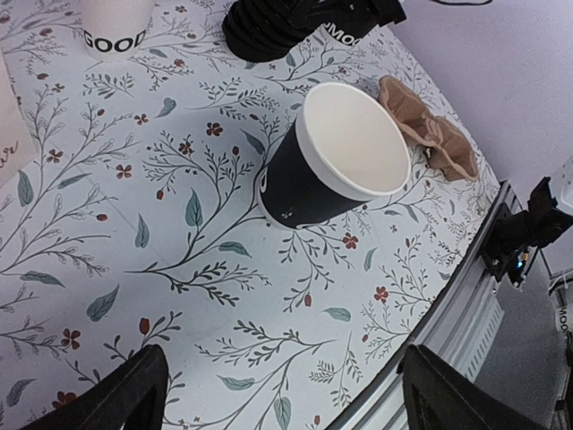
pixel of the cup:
x=318, y=175
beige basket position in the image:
Can't see any beige basket
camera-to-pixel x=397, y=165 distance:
20 centimetres
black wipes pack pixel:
Not in this picture
